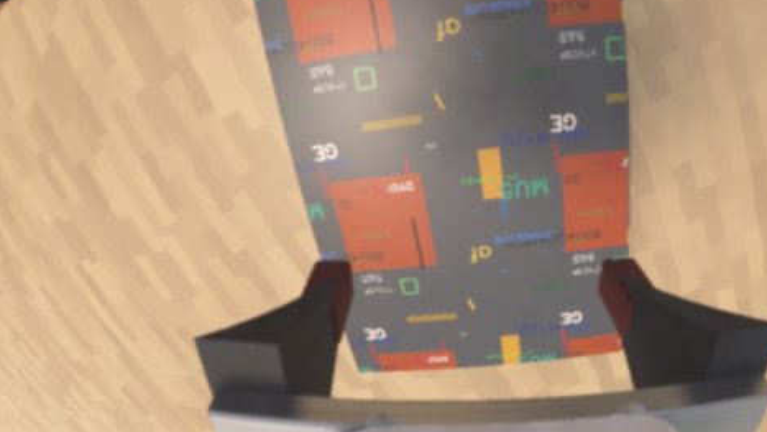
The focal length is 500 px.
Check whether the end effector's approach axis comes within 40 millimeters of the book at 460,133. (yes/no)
Yes.
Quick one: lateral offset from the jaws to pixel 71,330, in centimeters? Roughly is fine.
Left 24 centimeters.
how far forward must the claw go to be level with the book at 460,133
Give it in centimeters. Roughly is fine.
6 centimeters.
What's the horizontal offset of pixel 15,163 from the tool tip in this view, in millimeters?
Left 231 millimeters.
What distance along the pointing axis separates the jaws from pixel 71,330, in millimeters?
95 millimeters.
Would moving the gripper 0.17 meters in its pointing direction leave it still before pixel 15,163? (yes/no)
No.
